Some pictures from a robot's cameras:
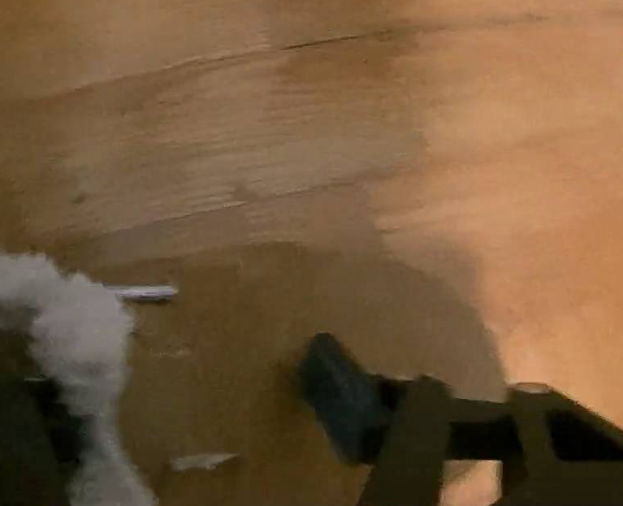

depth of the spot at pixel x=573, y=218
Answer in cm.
27.7 centimeters
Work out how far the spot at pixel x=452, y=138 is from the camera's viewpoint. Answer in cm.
27.5 centimeters
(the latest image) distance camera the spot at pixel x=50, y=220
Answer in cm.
22.6 centimeters
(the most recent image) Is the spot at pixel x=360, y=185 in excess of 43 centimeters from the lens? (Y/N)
N
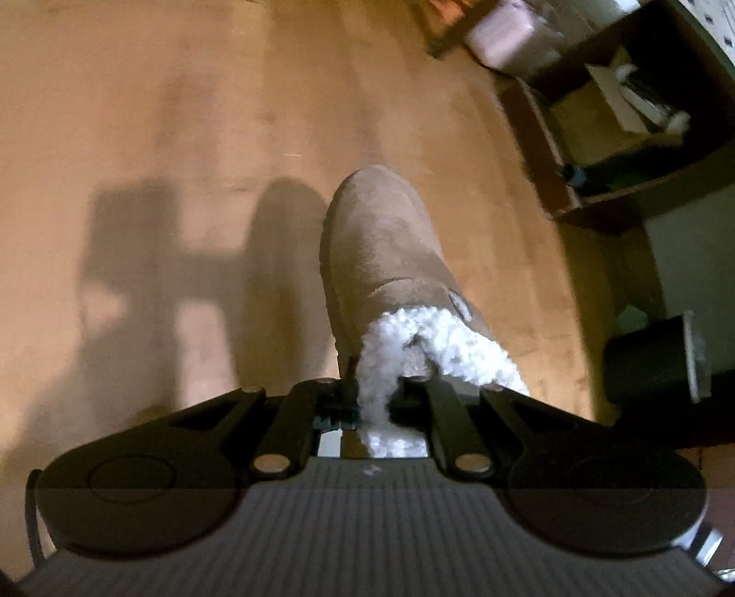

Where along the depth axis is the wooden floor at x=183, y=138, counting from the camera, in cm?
29.3 centimeters
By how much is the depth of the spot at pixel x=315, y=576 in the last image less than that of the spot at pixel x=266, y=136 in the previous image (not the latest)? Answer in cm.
22.0 centimeters
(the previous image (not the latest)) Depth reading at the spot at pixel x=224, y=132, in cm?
25.3 centimeters
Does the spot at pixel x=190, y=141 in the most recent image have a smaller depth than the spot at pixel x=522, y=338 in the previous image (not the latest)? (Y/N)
N
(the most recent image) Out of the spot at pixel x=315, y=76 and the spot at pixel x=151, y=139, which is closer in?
the spot at pixel x=151, y=139
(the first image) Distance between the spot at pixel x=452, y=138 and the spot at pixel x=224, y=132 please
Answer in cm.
10.5 centimeters
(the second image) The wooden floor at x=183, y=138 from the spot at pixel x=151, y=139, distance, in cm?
3.7 centimeters
